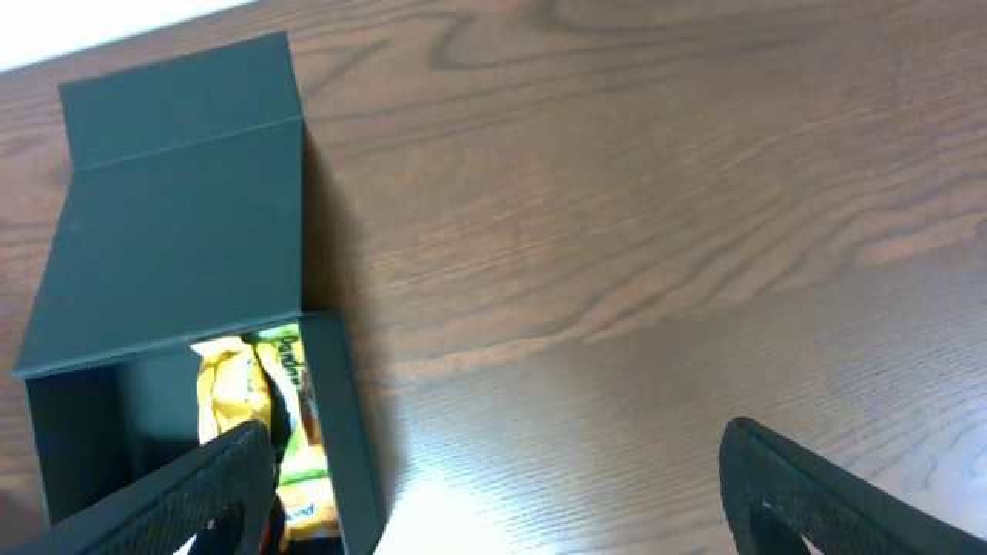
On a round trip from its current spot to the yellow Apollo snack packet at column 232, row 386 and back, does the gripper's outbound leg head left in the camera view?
yes
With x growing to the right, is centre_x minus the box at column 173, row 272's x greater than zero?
yes
